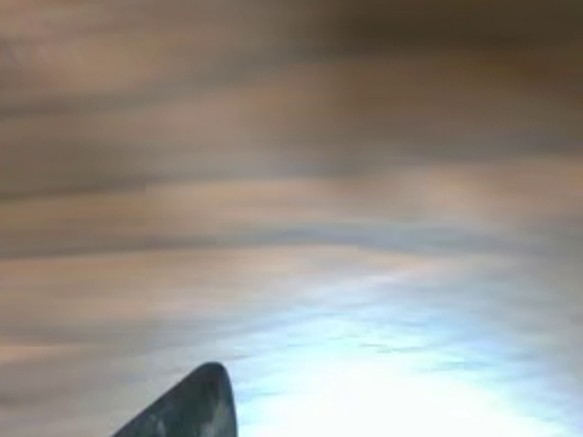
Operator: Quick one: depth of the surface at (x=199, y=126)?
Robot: ~16.2 centimeters
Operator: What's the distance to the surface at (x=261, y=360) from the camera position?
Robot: ~17.0 centimeters
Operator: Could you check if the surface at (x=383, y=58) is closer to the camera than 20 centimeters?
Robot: yes
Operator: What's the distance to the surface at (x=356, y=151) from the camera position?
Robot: ~15.6 centimeters
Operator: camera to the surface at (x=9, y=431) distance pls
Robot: ~18.4 centimeters
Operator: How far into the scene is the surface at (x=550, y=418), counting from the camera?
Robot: ~16.0 centimeters
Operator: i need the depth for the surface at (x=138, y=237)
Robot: ~16.9 centimeters
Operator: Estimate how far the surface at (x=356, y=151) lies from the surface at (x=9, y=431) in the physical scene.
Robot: ~10.5 centimeters
